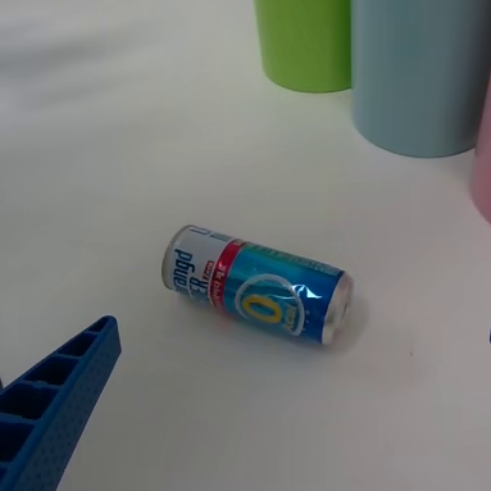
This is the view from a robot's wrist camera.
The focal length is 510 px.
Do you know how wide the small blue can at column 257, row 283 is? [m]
roughly 0.05 m
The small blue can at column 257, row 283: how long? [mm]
roughly 137 mm
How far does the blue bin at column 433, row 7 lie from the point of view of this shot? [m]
roughly 0.40 m
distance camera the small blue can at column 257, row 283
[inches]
roughly 14 in
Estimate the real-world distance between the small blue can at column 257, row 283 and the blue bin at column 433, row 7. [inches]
roughly 10 in
